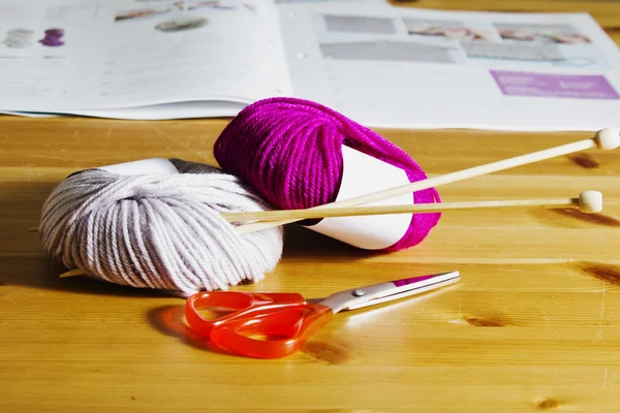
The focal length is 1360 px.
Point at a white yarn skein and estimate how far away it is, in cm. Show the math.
Location: (159, 230)
Edges: (41, 218), (281, 243)
Size in the image = sqrt((281 - 41)^2 + (243 - 218)^2) = 241 px
Physical size ≈ 12.1 cm
Distance from the camera = focal length * physical size / size in the image = 1360 * 12.1 / 241 = 68.3 cm
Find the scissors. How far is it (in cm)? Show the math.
Location: (288, 313)
Edges: (193, 329), (458, 280)
Size in the image = sqrt((458 - 193)^2 + (329 - 280)^2) = 269 px
Physical size ≈ 13.3 cm
Distance from the camera = focal length * physical size / size in the image = 1360 * 13.3 / 269 = 67.2 cm
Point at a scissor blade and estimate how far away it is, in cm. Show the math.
Location: (386, 291)
Edges: (318, 303), (459, 276)
Size in the image = sqrt((459 - 318)^2 + (303 - 276)^2) = 144 px
Physical size ≈ 7.3 cm
Distance from the camera = focal length * physical size / size in the image = 1360 * 7.3 / 144 = 68.9 cm
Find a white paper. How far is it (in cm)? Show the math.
Location: (364, 184)
Edges: (366, 248), (371, 156)
Size in the image = sqrt((371 - 366)^2 + (248 - 156)^2) = 92 px
Physical size ≈ 4.9 cm
Distance from the camera = focal length * physical size / size in the image = 1360 * 4.9 / 92 = 72.4 cm
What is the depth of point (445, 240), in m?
0.771
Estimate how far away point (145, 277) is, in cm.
67.9
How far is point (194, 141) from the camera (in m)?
0.882
